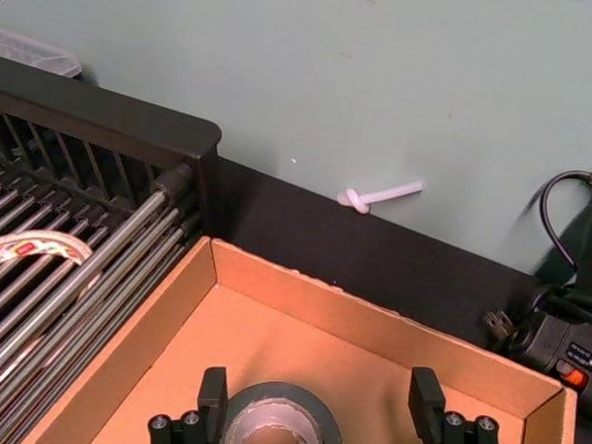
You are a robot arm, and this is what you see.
measured depth of pixel (185, 227): 0.259 meters
depth reading for the silver tape at (276, 435): 0.221 meters
pixel (572, 105) distance to camera: 0.231 meters
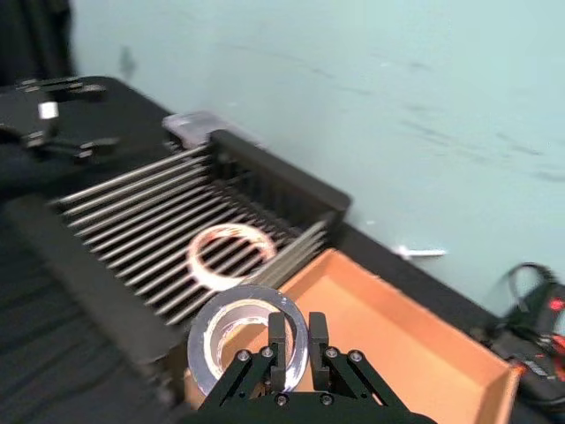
measured depth of pixel (38, 357): 0.292 meters
depth reading for pixel (460, 250): 0.408 meters
the black slatted crate at (277, 183) distance to camera: 0.415 meters
